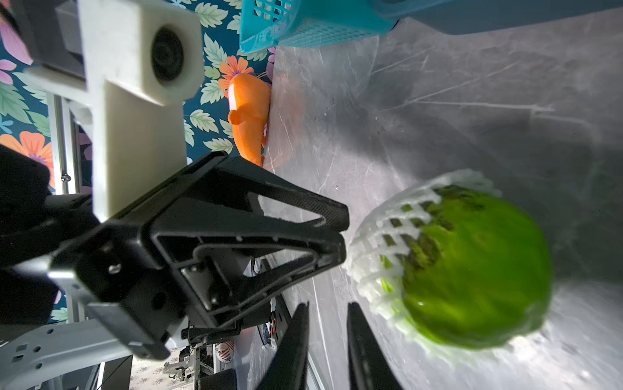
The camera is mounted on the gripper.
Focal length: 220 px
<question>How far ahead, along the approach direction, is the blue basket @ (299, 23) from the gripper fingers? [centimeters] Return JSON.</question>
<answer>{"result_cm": 11.6}</answer>
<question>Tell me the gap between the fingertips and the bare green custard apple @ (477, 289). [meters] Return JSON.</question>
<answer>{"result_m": 0.062}</answer>
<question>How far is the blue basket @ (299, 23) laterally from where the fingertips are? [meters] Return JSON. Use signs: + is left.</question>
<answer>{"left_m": 0.017}</answer>
